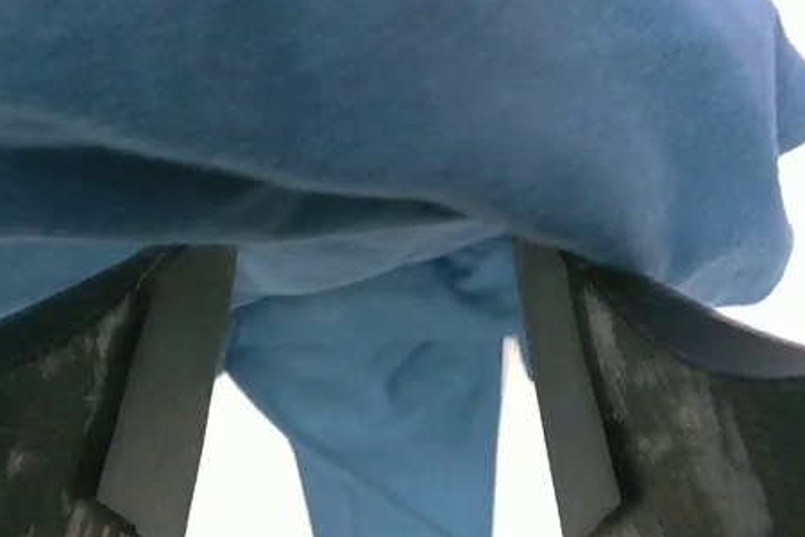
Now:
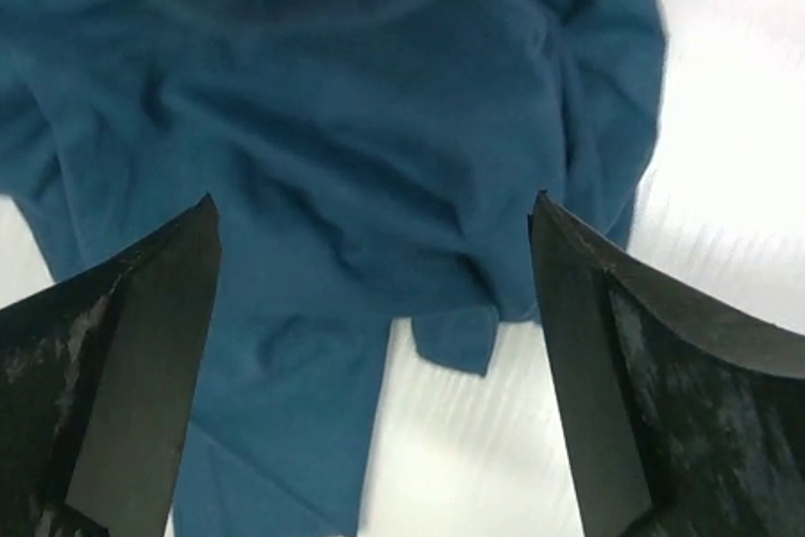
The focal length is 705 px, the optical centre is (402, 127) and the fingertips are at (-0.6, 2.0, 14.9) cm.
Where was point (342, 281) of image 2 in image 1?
[453, 306]
